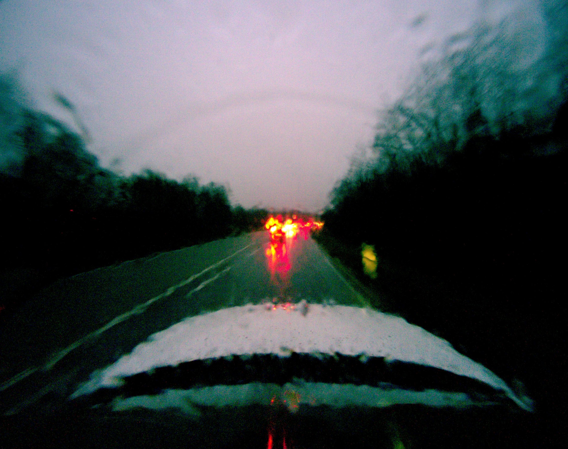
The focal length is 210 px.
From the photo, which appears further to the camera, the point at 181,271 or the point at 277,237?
the point at 277,237

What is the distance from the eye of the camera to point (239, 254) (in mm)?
11109

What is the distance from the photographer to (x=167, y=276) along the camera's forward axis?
644 centimetres

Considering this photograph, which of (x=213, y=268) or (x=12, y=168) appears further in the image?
(x=12, y=168)

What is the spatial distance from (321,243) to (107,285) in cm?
1342

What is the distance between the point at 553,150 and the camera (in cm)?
1245

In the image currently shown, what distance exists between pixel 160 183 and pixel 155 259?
52.5 feet

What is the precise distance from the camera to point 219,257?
988cm

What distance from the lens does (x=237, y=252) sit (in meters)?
12.1

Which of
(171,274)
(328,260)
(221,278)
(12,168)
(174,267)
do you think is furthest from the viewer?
(12,168)

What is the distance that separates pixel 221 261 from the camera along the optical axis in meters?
9.06

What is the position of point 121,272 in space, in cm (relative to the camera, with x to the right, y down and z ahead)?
(-532, 156, 679)

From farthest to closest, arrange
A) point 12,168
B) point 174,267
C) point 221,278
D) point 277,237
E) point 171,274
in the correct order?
point 277,237 → point 12,168 → point 174,267 → point 171,274 → point 221,278

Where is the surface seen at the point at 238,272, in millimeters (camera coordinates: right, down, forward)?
(-1638, 1600, 6987)

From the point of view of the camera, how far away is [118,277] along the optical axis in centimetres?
632

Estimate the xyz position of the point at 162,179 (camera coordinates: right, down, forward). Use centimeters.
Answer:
(-1327, -460, 2255)

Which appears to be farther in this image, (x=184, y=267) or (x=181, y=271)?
(x=184, y=267)

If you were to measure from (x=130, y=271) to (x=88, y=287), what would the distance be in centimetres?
174

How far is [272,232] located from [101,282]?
15.6 meters

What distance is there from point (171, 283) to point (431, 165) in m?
12.5

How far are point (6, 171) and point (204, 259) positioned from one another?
14256mm

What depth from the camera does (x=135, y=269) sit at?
752cm

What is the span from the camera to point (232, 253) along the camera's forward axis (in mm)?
11461
